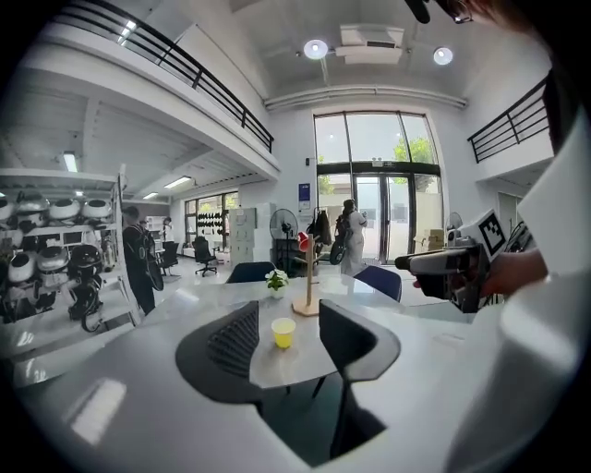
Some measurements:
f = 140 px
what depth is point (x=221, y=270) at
Around 3.9 m.
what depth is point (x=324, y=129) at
Around 3.5 m.
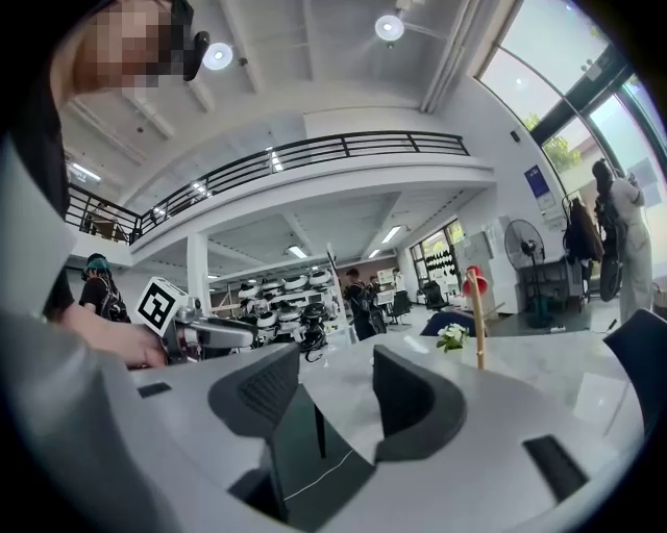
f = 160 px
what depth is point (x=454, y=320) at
Around 0.7 m.
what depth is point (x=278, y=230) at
Around 3.3 m.
